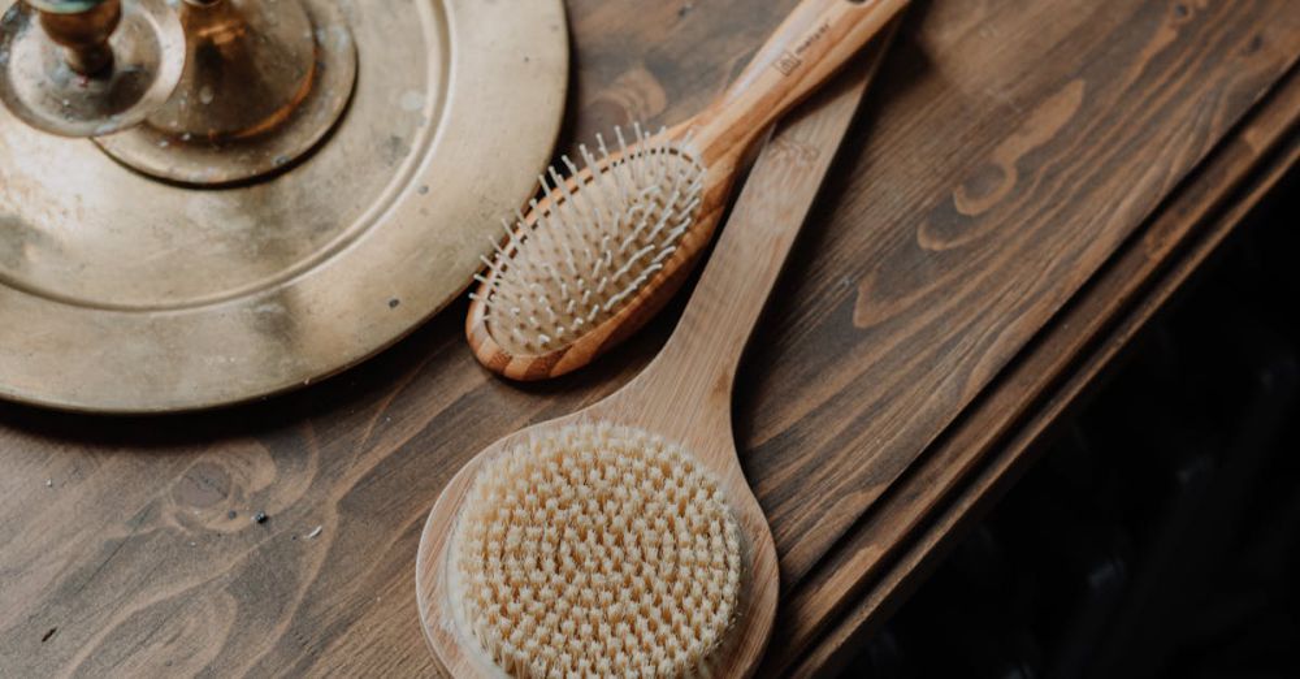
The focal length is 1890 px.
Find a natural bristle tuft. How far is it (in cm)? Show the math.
Location: (596, 558)
Edges: (453, 543), (739, 571)
Span in the image = √((739 - 453)² + (571 - 543)²) = 287 px
Physical span ≈ 8.0 cm
Depth = focal length · physical span / span in the image = 1890 · 8.0 / 287 = 52.7 cm
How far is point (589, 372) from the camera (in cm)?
58.6
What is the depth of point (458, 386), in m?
0.58
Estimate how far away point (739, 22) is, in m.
0.65
